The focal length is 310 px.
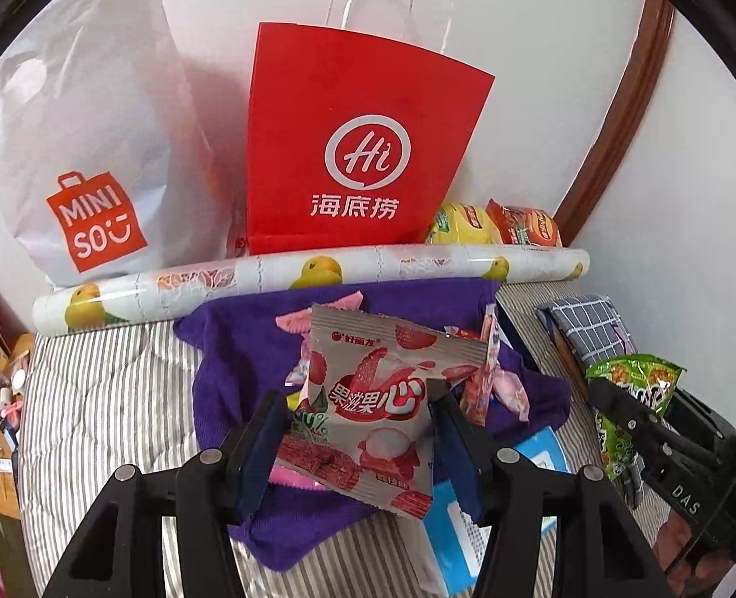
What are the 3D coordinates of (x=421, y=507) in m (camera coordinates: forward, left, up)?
(0.100, -0.022, -0.082)

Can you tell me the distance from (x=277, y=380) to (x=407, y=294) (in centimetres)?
17.1

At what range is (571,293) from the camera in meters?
0.514

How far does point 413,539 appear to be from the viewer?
0.173 metres

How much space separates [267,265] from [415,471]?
0.231 metres

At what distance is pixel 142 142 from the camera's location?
0.161 metres

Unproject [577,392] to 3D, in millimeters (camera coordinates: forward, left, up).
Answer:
(348, -298, -126)

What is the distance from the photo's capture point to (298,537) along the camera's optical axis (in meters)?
0.159

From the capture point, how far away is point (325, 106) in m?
0.222

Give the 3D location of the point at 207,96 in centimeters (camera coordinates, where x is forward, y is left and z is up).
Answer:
(26.4, 18.2, 23.9)

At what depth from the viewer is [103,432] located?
0.593 ft

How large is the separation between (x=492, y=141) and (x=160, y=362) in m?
0.569

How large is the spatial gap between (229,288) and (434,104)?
25.9 centimetres

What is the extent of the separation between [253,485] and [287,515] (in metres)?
0.134

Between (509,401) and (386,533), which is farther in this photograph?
(509,401)

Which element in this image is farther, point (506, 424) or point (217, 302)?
point (506, 424)

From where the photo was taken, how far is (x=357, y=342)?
11.5 cm

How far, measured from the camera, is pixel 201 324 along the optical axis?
0.252 m

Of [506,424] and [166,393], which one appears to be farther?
[506,424]

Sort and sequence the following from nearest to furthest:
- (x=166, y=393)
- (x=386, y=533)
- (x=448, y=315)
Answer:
(x=386, y=533), (x=166, y=393), (x=448, y=315)

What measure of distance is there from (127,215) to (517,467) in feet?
0.998

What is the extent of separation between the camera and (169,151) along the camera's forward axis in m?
0.183

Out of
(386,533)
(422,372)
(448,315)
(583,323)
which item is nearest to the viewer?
(422,372)
